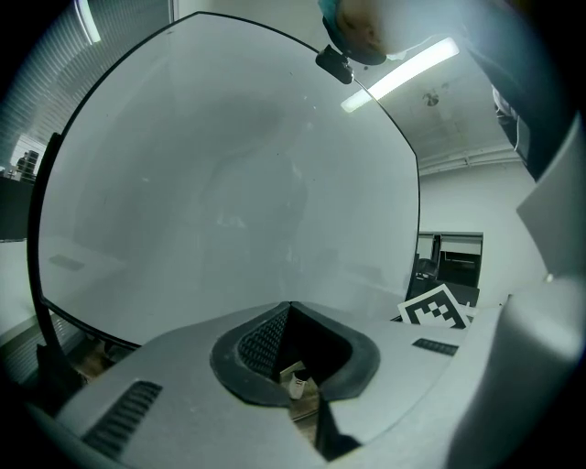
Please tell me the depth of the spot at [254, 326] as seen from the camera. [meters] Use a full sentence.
The depth of the spot at [254, 326] is 0.066 meters.

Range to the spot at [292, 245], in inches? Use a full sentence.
The spot at [292, 245] lies at roughly 8.2 inches from the camera.

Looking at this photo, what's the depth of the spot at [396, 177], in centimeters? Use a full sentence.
The range from the camera to the spot at [396, 177] is 37.3 centimeters.

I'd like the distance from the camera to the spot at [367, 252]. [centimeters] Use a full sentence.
In camera coordinates, the spot at [367, 252] has a depth of 30.1 centimeters.

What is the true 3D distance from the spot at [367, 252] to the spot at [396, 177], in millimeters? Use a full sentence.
A straight line from the spot at [367, 252] to the spot at [396, 177] would be 291 millimeters long.

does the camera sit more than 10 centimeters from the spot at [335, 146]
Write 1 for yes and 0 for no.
1

